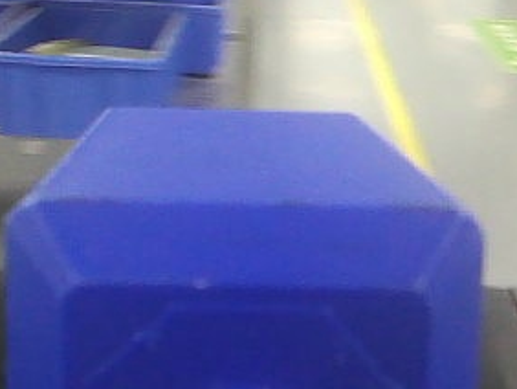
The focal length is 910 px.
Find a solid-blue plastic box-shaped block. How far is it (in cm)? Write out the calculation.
Pixel: (244, 288)
Endpoints: (9, 359), (476, 375)
Span in the image = √((476 - 9)² + (375 - 359)²) = 467 px
Actual span ≈ 4.2 cm
Distance = focal length · actual span / span in the image = 910 · 4.2 / 467 = 8.2 cm
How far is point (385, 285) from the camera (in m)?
0.076
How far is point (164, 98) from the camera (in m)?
1.679
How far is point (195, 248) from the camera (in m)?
0.080
